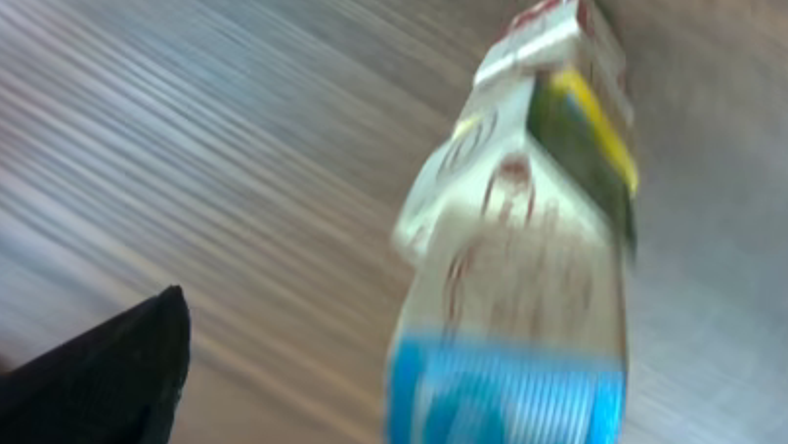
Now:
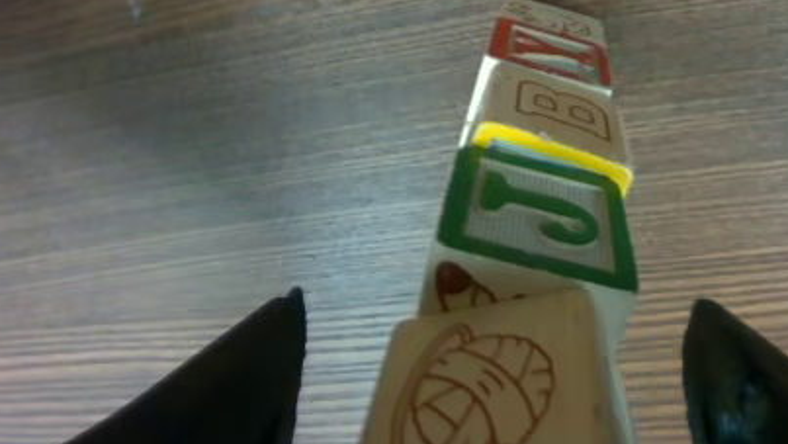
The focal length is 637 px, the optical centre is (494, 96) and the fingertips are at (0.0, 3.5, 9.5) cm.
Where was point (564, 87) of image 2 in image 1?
[610, 89]
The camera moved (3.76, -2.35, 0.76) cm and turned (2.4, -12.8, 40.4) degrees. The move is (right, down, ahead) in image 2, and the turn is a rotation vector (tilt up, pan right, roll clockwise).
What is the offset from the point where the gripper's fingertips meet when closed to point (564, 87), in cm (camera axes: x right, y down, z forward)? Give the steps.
Same point in image 1: (610, 89)
Lens distortion: small
With the camera's turn undone = (610, 89) rotated by (-2.4, 12.8, -40.4) degrees = (727, -14)
Parallax in x = 727 - 564 = 163 px
Pixels from centre = 727 - 494 = 233 px
Depth = (focal length × move right - pixels from centre × move ahead) / parallax = (637 × 3.76 - 233 × 0.76) / 163 = (2395.12 - 177.08) / 163 = 2218.04 / 163 = 13.6 cm
Right of the camera = (x - centre x) × depth / focal length = (564 - 494) × 13.6 / 637 = 1.5 cm
Down from the camera = (y - centre y) × depth / focal length = (87 - 96) × 13.6 / 637 = -0.2 cm
From the fingertips = (right, down, depth) - fingertips = (1.5, -0.2, 13.6) - (0.0, 3.5, 9.5) = (1.5, -3.7, 4.1) cm
Is that point where the fingertips would close? no
